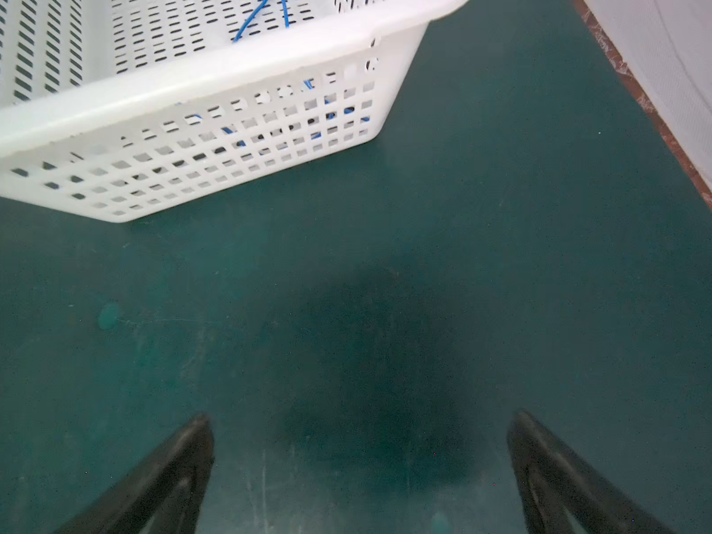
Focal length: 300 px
left or right from the jaws to the white perforated plastic basket at [104, 110] = left
the white perforated plastic basket at [104, 110] forward distance from tips along the tool axis (centimetres) = 4.3
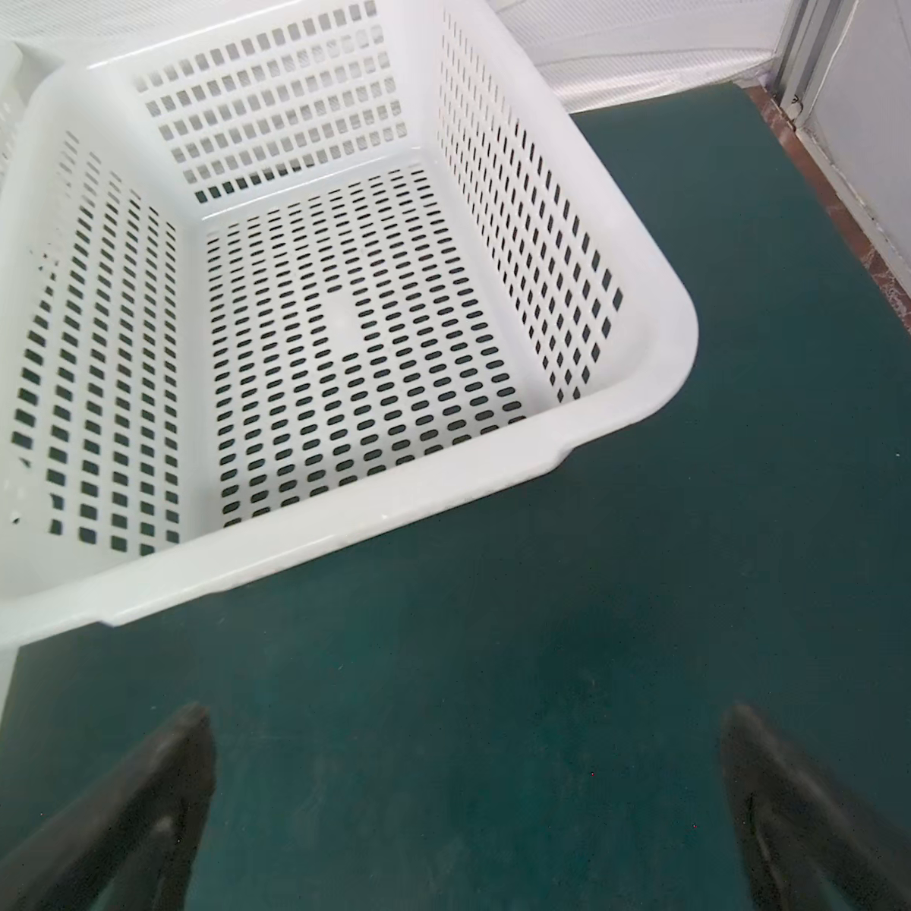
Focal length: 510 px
left or right from the jaws to the angled white basket at [328, 289] = left
the angled white basket at [328, 289] forward distance from tips along the tool axis (centimetres) = 28.4
